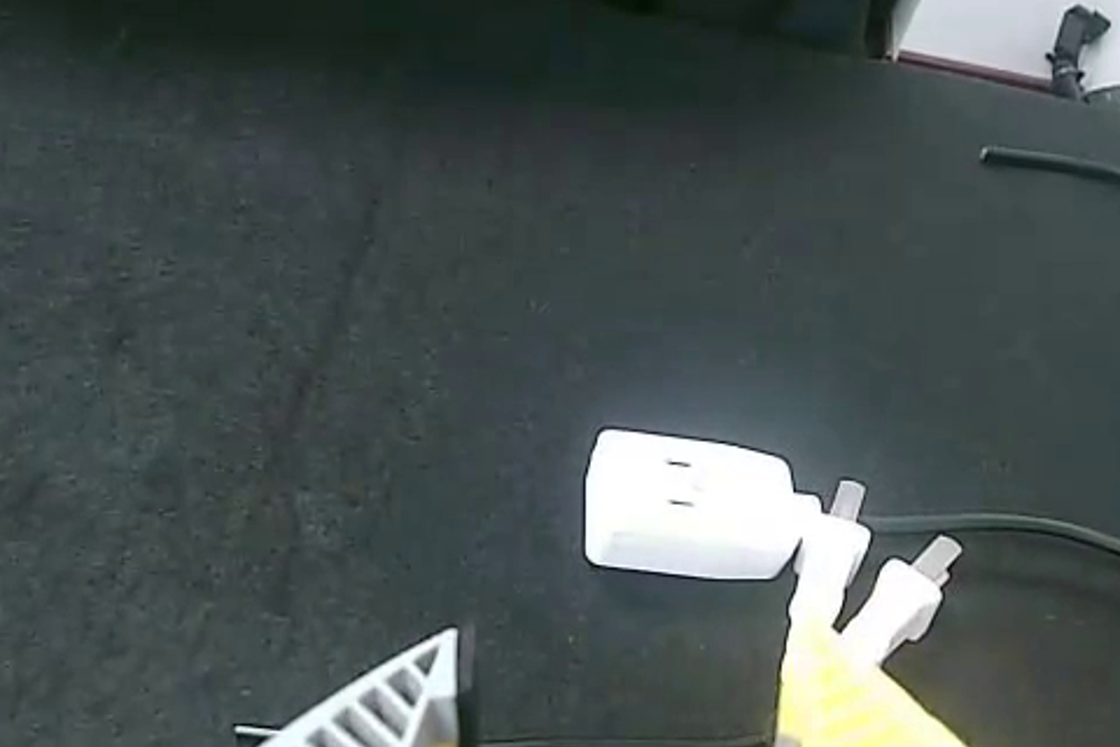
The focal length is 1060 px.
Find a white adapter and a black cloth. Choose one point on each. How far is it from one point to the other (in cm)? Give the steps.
White adapter: pixel (677, 505), depth ~ 24.6 cm
Black cloth: pixel (241, 276), depth ~ 29.7 cm
Difference across the image ~ 13.1 cm
Depth difference = 29.7 - 24.6 = 5.1 cm
Total distance = sqrt(difference across the image**2 + depth difference**2) = sqrt(13.1**2 + 5.1**2) = 14.1 cm
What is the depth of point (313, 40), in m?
0.367
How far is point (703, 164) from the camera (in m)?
0.355
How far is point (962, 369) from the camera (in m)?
0.312
